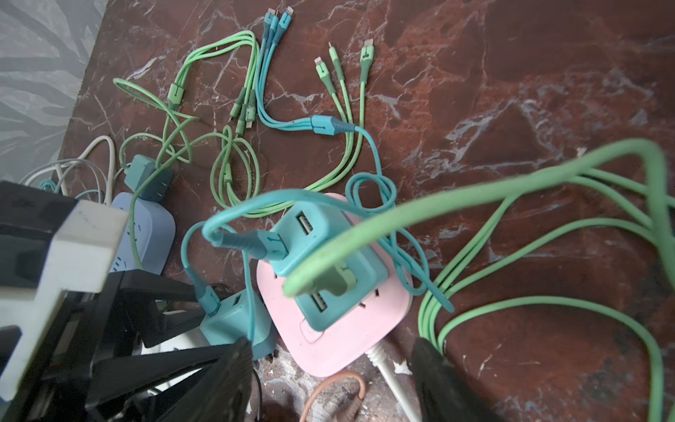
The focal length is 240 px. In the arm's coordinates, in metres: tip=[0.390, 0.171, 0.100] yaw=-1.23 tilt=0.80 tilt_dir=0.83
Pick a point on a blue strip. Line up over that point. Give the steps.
Blue strip: at (146, 234)
Where the gripper would land: (368, 319)
Gap right in the image: about -0.246 m
Gap up in the image: about 0.063 m
Image right, in the arm's axes = (cos(yaw), sin(yaw)) = (cos(-1.23), sin(-1.23)) = (0.334, -0.942)
Image up, in the arm's axes = (-sin(yaw), cos(yaw)) = (0.942, 0.334)
Move = gap right * image right + gap up * image up = -0.246 * (0.334, -0.942) + 0.063 * (0.942, 0.334) = (-0.023, 0.253) m
New position = tip + move = (0.390, 0.171) + (-0.023, 0.253) = (0.367, 0.424) m
Length of the move = sqrt((-0.023)^2 + 0.253^2) = 0.254 m
Lined up to begin with (within 0.02 m)? 0.254 >= 0.02, so no
